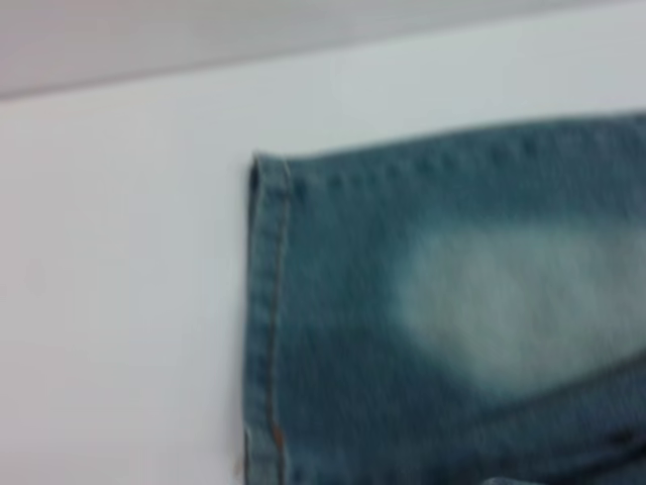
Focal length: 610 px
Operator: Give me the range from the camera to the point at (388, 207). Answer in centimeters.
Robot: 33.2 cm
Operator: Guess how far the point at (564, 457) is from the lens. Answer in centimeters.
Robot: 28.4 cm
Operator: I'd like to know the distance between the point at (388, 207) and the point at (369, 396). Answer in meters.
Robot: 0.101 m
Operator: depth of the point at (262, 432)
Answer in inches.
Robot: 11.5 in
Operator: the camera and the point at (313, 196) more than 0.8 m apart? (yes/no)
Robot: no
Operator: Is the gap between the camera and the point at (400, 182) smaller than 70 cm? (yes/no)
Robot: yes
